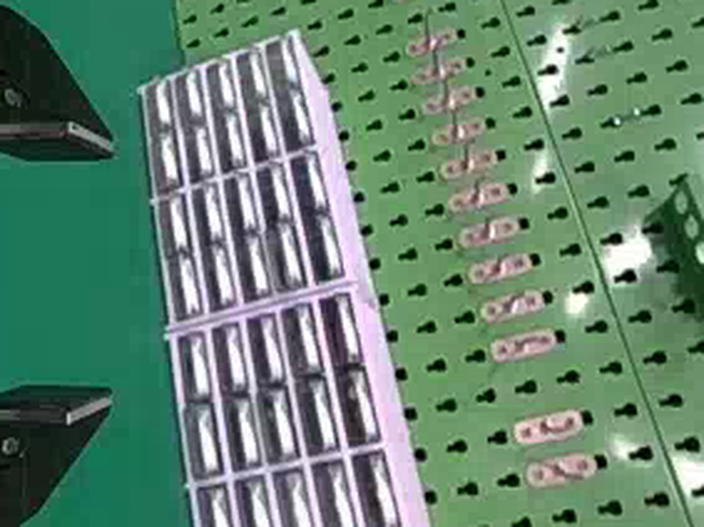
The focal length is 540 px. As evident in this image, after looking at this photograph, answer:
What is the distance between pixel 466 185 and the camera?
72.1 centimetres

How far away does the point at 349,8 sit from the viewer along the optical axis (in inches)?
32.63

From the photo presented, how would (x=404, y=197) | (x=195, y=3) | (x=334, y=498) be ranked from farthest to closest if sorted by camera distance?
(x=195, y=3)
(x=404, y=197)
(x=334, y=498)

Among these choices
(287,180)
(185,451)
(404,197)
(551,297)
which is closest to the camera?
(185,451)

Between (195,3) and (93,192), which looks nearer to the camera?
(93,192)

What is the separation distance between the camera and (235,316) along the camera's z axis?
0.582 metres

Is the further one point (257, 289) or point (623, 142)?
point (623, 142)

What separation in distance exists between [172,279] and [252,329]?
0.117 m

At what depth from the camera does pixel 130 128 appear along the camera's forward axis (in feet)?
2.131

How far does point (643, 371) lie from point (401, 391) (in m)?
0.281

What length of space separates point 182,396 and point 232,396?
0.059 metres

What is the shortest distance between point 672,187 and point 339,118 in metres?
0.446

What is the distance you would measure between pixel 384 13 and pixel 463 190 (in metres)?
0.311

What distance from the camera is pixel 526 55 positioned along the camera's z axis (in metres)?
0.747

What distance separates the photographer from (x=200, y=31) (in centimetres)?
88.3

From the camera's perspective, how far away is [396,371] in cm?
69.0

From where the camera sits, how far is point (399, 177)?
0.745 meters

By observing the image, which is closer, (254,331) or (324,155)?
(254,331)

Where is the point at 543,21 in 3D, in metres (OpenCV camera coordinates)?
(0.266, -0.337, 0.754)

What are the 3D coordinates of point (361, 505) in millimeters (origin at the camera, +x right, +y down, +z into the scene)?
(9, 234, 512)

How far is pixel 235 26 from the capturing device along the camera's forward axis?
2.853ft

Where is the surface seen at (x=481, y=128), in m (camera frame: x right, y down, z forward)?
(0.175, -0.184, 0.736)

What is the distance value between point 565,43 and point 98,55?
0.601m
